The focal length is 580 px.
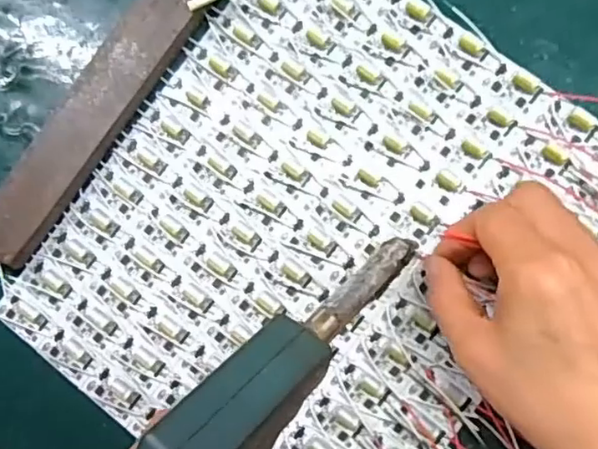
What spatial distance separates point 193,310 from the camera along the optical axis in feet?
1.051

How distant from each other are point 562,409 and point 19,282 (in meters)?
0.281

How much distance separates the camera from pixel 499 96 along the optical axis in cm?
33.7

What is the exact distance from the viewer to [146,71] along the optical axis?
0.317 metres

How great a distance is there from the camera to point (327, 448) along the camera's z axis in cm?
31.2

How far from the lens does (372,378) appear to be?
0.316 m

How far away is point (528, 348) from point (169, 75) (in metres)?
0.233

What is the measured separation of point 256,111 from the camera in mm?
330

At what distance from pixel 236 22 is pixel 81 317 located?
19.2cm

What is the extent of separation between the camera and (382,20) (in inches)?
13.28

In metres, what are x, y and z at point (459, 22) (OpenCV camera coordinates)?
(0.084, -0.109, 0.334)

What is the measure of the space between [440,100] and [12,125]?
250 mm

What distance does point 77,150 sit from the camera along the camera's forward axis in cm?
31.0

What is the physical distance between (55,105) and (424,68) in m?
0.213

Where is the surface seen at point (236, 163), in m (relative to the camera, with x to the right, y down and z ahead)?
(-0.037, -0.035, 0.327)

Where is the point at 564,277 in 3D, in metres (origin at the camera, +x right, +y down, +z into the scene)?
(0.102, 0.021, 0.246)

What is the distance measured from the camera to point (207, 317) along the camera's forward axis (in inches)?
12.62

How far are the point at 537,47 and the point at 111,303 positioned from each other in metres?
0.276
